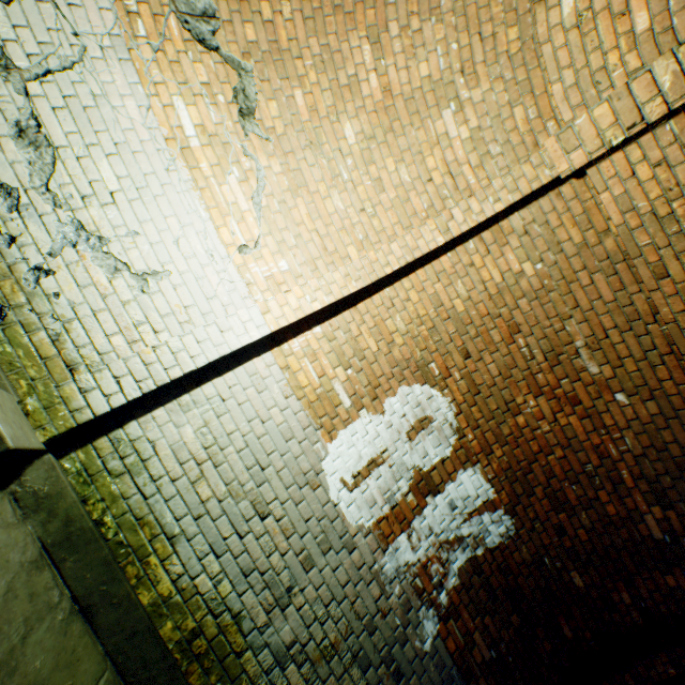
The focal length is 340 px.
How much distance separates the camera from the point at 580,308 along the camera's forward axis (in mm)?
3322

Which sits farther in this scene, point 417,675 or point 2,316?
point 417,675

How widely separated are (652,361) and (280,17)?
15.1ft

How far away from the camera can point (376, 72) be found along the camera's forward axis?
10.8 ft

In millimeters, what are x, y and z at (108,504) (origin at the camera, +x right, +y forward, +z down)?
(-1484, 2174, 1029)

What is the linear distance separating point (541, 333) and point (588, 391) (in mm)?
748

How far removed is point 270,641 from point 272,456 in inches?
49.4

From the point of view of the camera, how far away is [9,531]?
174cm

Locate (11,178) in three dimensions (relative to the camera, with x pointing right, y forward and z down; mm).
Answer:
(-2127, 2199, -1055)

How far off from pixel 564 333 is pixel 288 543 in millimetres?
3213

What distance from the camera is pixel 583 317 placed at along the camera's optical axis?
10.9 ft

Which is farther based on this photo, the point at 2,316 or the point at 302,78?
the point at 302,78

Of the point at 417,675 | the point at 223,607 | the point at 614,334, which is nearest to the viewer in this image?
the point at 223,607

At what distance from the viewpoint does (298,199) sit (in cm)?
335

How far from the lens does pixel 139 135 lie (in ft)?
8.69

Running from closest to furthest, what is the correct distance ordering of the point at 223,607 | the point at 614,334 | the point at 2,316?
the point at 2,316 → the point at 223,607 → the point at 614,334

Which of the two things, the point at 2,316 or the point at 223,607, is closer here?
the point at 2,316

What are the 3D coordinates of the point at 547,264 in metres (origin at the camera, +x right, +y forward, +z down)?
(2.00, 3.34, -0.76)

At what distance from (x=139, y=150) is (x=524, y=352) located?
393cm

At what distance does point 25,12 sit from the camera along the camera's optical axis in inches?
87.0

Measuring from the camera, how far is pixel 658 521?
3.52m

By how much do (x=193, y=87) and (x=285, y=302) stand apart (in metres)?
1.94

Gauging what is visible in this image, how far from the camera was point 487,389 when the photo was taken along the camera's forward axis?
3646 mm
